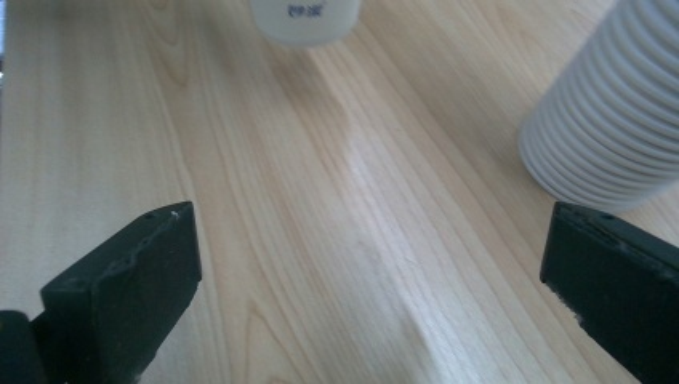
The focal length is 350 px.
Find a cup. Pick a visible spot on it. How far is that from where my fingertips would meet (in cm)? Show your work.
Where the fingertips would meet: at (366, 211), depth ≈ 11.2 cm
Cup: at (300, 23), depth ≈ 15.8 cm
Ahead = object depth − fingertip depth = 15.8 − 11.2 = 4.6 cm
Right of the fingertips ≈ -2.6 cm
Down from the fingertips ≈ -8.4 cm
Straight-line distance = √(ahead² + right² + down²) = √(4.6² + (-2.6)² + (-8.4)²) = 9.9 cm
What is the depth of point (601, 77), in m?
0.14
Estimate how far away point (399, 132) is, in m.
0.20
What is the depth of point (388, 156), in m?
0.19
